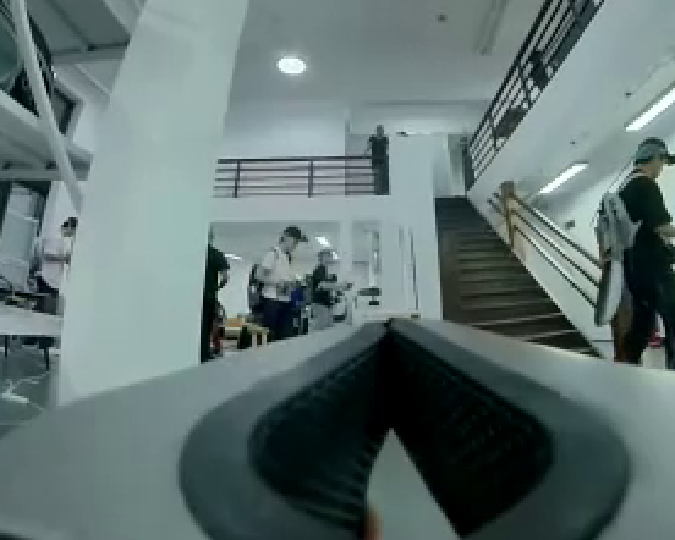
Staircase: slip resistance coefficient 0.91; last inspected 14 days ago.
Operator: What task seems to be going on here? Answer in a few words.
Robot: No clear task; people standing around indoors
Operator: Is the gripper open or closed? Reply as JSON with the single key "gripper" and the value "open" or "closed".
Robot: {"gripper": "closed"}
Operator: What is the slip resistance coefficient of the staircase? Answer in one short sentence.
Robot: The staircase's slip resistance coefficient is 0.91.
Operator: Can you tell me which is farther away, the spot at pixel x=91, y=223 or the spot at pixel x=89, y=23?
Robot: spot at pixel x=89, y=23
Operator: Estimate depth: the white pillar located at x=155, y=138. I need it in centimetres. Number only.
Robot: 76.5
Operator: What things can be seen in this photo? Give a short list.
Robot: People, stairs, railings, a pillar, ceiling lights, backpacks, gripper
